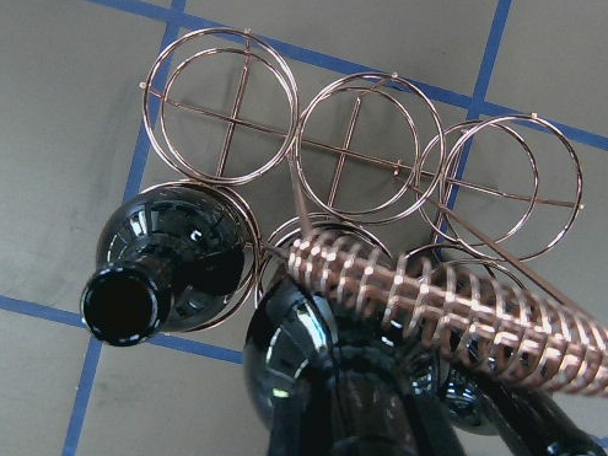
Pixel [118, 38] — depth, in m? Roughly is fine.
Approximately 0.41 m.
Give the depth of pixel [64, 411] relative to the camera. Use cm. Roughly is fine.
Approximately 45 cm.
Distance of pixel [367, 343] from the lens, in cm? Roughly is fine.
Approximately 17 cm.
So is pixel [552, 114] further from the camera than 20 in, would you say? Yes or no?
No.
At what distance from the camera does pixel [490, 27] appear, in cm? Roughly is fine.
Approximately 43 cm.
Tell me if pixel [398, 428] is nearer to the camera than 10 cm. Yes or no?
No.
